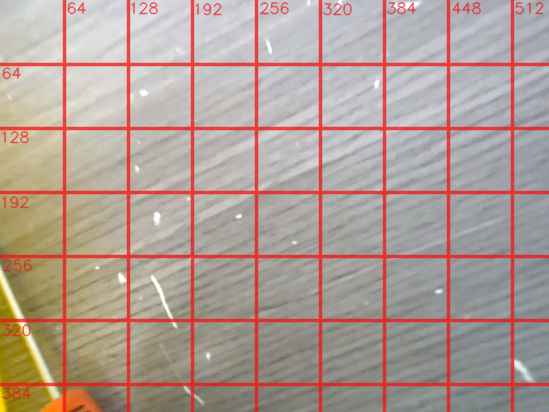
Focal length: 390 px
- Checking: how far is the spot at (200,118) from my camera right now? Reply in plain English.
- The distance between the lens and the spot at (200,118) is 12.4 centimeters.
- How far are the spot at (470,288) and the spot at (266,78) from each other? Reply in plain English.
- The real-world distance between the spot at (470,288) and the spot at (266,78) is approximately 7.8 centimeters.
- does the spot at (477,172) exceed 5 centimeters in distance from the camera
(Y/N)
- Y.
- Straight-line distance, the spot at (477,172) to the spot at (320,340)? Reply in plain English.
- The real-world distance between the spot at (477,172) and the spot at (320,340) is approximately 5.9 centimeters.
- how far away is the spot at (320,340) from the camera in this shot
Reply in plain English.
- In this image, the depth of the spot at (320,340) is roughly 11.2 centimeters.
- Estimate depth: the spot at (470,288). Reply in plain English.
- Measured from the camera, the spot at (470,288) is 11.3 centimeters away.
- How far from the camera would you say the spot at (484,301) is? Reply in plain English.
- In this image, the depth of the spot at (484,301) is roughly 11.2 centimeters.
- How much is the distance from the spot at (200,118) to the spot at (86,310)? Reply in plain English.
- The distance separating the spot at (200,118) and the spot at (86,310) is roughly 6.8 centimeters.
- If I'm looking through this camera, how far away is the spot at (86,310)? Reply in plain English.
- The estimated depth of the spot at (86,310) from the camera is 11.6 centimeters.
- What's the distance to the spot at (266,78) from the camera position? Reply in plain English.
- By my estimate, the spot at (266,78) is 12.5 centimeters from the camera.
